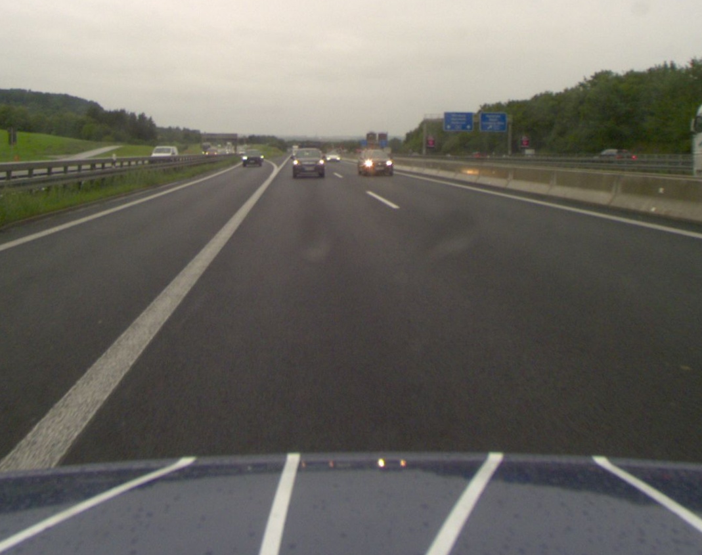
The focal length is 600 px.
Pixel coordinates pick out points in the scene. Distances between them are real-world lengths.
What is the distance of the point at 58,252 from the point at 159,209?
6812mm

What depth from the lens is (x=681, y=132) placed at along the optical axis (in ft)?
232

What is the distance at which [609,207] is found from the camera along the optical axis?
14800mm

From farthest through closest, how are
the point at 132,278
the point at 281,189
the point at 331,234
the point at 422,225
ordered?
the point at 281,189 → the point at 422,225 → the point at 331,234 → the point at 132,278

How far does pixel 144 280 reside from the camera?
7774 millimetres

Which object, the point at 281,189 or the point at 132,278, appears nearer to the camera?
the point at 132,278

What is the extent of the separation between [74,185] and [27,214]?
278 inches

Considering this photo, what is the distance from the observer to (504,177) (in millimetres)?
22258

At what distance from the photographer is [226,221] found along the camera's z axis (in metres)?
13.7

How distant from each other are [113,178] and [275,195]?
7.94m

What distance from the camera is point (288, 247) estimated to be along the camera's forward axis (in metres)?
10.1

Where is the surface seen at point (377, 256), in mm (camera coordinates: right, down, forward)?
(344, -371, 9453)

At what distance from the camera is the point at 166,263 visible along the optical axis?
8925 millimetres

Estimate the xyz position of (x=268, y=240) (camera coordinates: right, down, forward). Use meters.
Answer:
(-1.57, -0.70, 10.95)

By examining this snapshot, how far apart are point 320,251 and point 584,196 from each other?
931 centimetres

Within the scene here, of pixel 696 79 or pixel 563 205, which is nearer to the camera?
pixel 563 205

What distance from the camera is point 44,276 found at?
8105 mm

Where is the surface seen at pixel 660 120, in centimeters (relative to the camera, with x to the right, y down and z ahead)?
(3763, -1970, 7529)

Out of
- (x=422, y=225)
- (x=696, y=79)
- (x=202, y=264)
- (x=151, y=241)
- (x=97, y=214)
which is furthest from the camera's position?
(x=696, y=79)

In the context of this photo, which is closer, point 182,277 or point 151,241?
point 182,277

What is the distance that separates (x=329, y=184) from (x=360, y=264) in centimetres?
1835

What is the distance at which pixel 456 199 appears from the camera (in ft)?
60.6

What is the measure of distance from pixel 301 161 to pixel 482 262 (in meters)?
24.6
